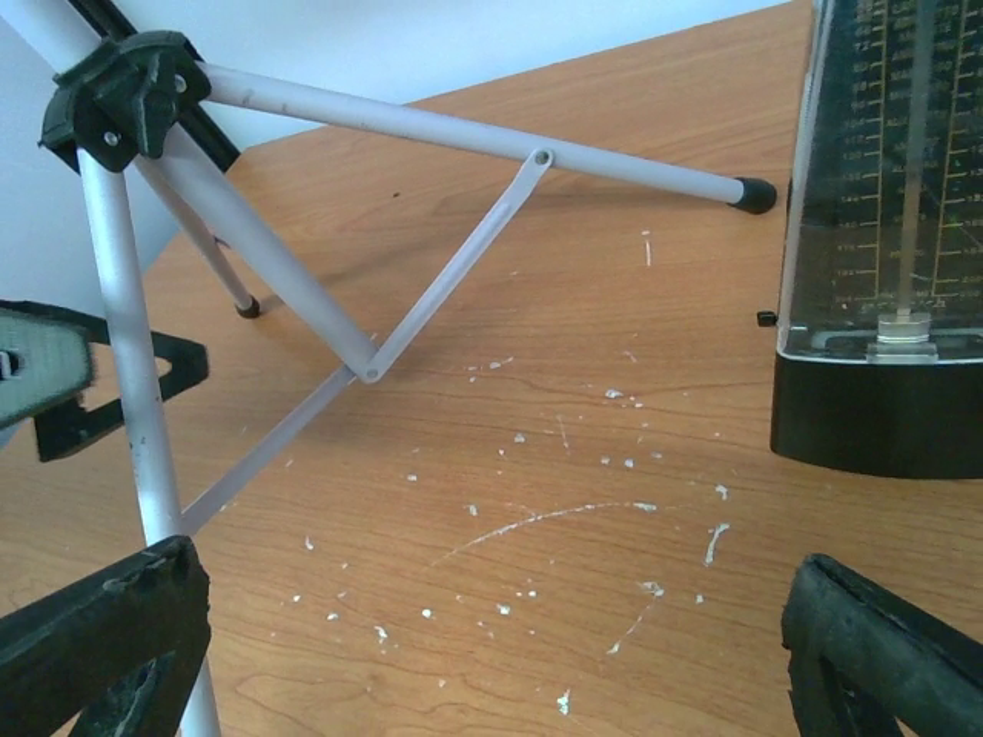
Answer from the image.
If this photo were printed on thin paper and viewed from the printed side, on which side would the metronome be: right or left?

Right

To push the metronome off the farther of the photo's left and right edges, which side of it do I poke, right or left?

Right

